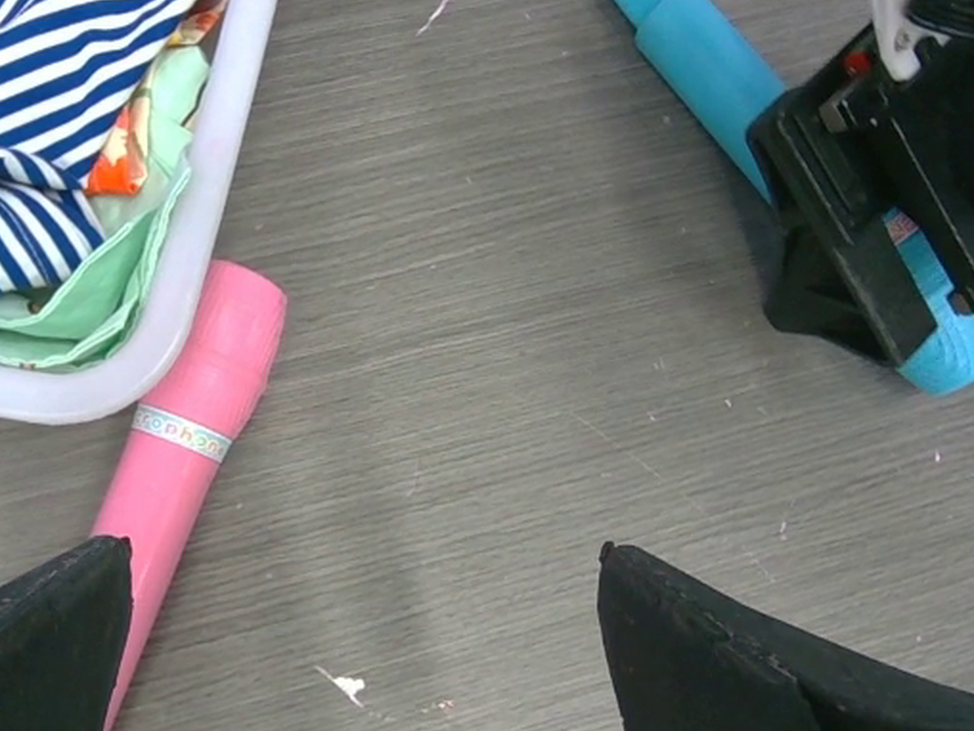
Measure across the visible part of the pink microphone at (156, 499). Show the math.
True size ≈ 3.2 cm
Endpoints: (114, 480), (196, 517)
Size in the image = √((196 − 114)² + (517 − 480)²) = 90 px
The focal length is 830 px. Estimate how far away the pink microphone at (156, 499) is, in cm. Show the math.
Distance from the camera = focal length × true size ÷ size in the image = 830 × 3.2 ÷ 90 = 29.5 cm
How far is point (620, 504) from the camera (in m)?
0.339
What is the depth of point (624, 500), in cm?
33.9
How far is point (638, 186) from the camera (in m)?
0.359
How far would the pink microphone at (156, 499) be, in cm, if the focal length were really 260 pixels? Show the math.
Distance from the camera = focal length × true size ÷ size in the image = 260 × 3.2 ÷ 90 = 9.2 cm
